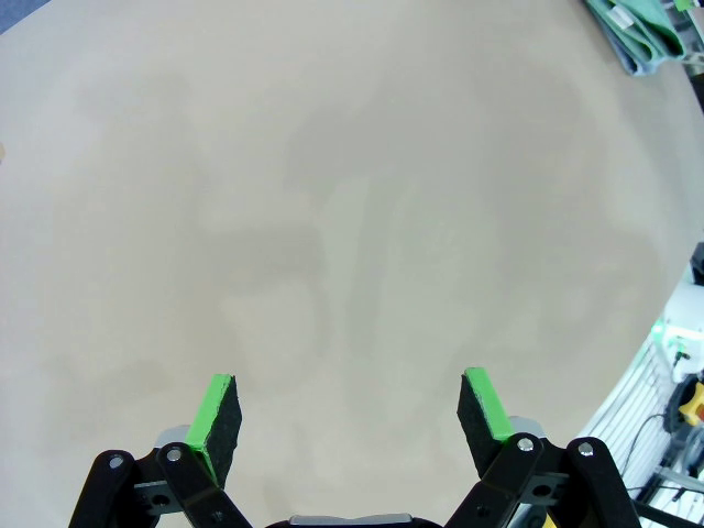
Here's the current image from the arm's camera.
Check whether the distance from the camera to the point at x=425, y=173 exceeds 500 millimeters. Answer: No.
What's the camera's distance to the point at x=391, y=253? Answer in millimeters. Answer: I'd estimate 278 millimeters.
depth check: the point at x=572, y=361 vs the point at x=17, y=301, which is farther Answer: The point at x=572, y=361 is more distant.
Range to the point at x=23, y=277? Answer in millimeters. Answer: Somewhere near 195 millimeters.
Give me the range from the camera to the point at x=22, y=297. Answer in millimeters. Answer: Maybe 195 millimeters.
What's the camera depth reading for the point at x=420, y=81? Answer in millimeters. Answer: Close to 288 millimeters.
